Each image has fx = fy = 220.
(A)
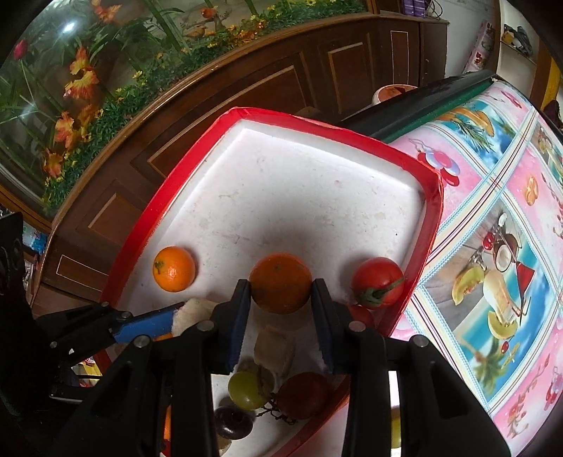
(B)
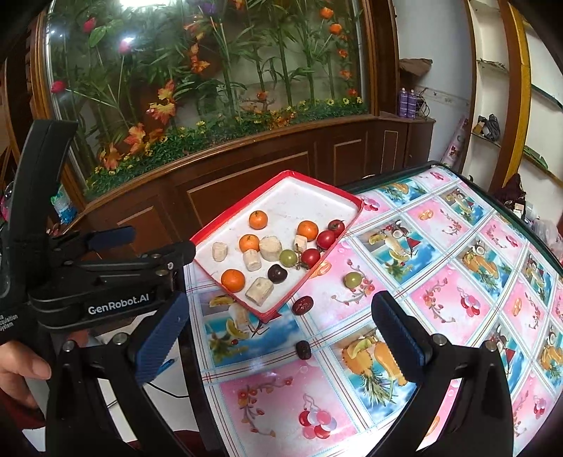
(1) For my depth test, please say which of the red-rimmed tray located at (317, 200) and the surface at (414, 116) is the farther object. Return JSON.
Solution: {"answer": "surface at (414, 116)"}
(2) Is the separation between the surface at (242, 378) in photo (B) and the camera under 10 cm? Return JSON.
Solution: {"answer": false}
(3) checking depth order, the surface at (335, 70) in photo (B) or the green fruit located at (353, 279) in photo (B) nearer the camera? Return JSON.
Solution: {"answer": "green fruit located at (353, 279) in photo (B)"}
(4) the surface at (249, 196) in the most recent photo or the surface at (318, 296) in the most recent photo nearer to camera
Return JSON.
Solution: {"answer": "surface at (318, 296) in the most recent photo"}
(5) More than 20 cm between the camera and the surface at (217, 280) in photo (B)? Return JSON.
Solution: {"answer": true}
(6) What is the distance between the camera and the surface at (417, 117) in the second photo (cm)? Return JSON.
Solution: {"answer_cm": 116.9}
